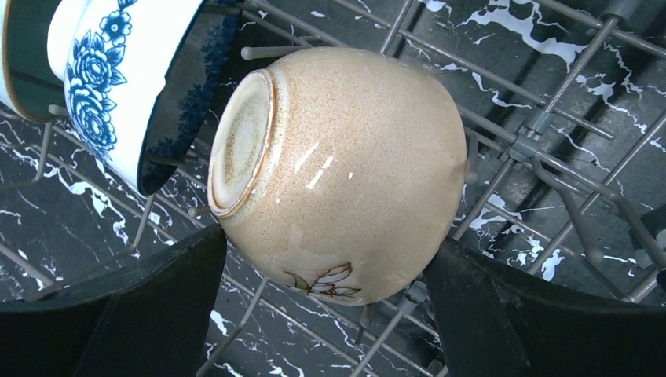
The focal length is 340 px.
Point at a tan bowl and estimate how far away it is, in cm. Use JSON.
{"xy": [336, 173], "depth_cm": 10.1}
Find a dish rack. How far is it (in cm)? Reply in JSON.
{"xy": [579, 186], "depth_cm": 20.3}
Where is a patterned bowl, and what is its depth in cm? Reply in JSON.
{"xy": [137, 50], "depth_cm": 11.9}
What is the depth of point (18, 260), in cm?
37.0
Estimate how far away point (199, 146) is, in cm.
27.2
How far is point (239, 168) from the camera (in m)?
0.112
